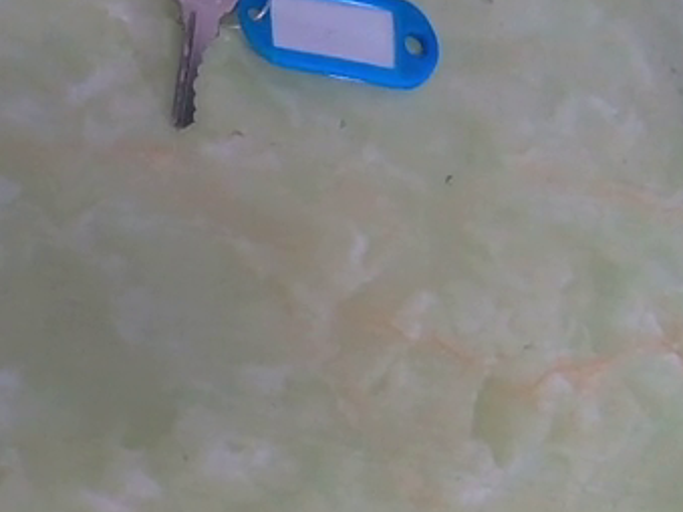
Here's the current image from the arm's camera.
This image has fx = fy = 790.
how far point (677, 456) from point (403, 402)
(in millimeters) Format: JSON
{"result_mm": 77}
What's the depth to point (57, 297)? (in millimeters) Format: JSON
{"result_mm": 152}
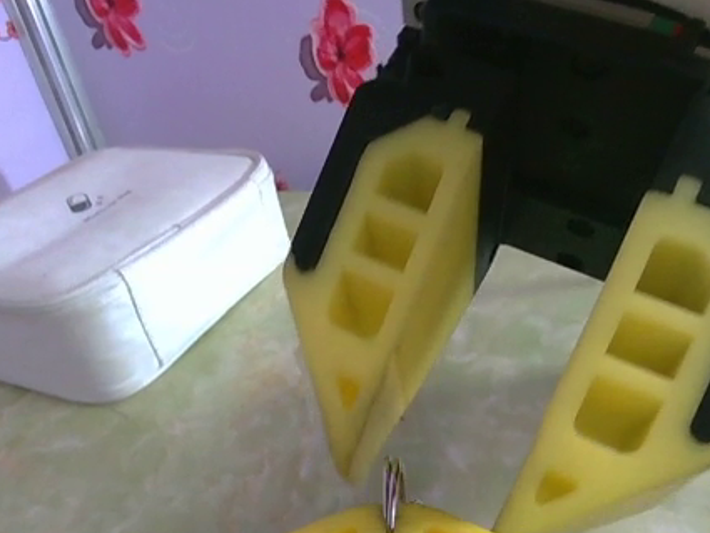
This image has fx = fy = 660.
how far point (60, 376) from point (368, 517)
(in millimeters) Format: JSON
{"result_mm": 436}
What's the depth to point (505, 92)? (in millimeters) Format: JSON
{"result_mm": 122}
